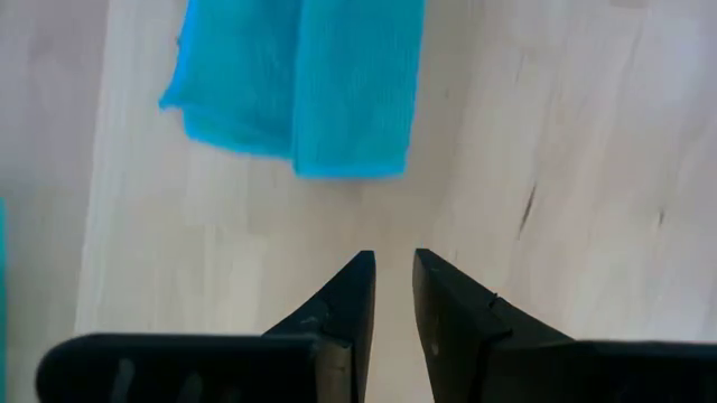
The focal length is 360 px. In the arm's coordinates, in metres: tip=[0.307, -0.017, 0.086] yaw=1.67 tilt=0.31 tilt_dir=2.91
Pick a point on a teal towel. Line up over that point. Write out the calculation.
Teal towel: at (292, 88)
Spot straight below the gripper: (362, 230)
Error right in the picture ≈ -0.037 m
Error up in the picture ≈ 0.076 m
Picture right, in the arm's axes = (cos(yaw), sin(yaw)) = (cos(1.67), sin(1.67)) = (-0.099, 0.995)
Picture up, in the arm's axes = (-sin(yaw), cos(yaw)) = (-0.995, -0.099)
Move = error right * picture right + error up * picture up = -0.037 * (-0.099, 0.995) + 0.076 * (-0.995, -0.099) = (-0.072, -0.044) m
Target = tip + move = (0.307, -0.017) + (-0.072, -0.044) = (0.235, -0.061) m
Distance to move = sqrt((-0.072)^2 + (-0.044)^2) = 0.084 m
Already lined up (within 0.02 m)? 0.084 >= 0.02, so no
